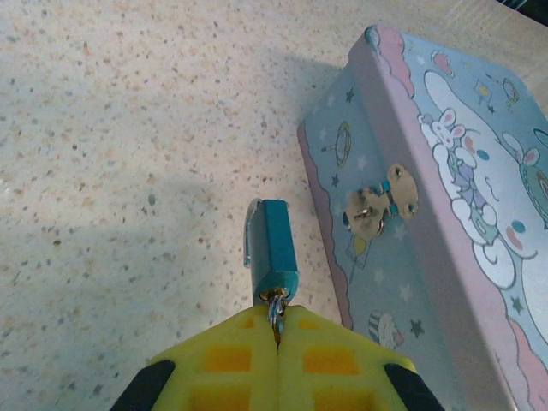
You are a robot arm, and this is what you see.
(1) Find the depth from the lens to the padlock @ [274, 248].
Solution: The padlock @ [274, 248] sits about 8.9 cm away.
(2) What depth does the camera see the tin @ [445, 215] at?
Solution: Around 11.9 cm.
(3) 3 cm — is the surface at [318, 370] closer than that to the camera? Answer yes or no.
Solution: No.
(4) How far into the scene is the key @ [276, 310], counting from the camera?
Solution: That's 8.6 cm.
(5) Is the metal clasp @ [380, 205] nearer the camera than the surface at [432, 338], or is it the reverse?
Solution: The closer one is the surface at [432, 338].
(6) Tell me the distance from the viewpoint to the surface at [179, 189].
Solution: About 16.3 cm from the camera.
